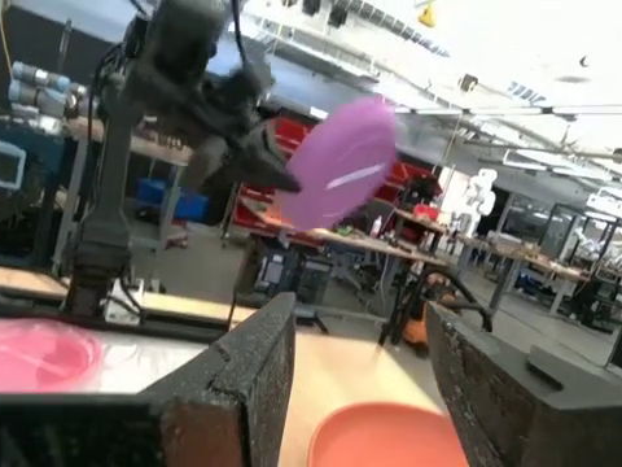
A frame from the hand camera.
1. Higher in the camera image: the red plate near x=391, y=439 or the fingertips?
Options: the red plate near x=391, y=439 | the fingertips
the fingertips
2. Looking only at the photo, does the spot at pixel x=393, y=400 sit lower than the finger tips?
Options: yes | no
yes
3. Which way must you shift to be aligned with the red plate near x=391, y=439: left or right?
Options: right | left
right
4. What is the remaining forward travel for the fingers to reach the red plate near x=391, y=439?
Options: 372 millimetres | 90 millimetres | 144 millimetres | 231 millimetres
144 millimetres
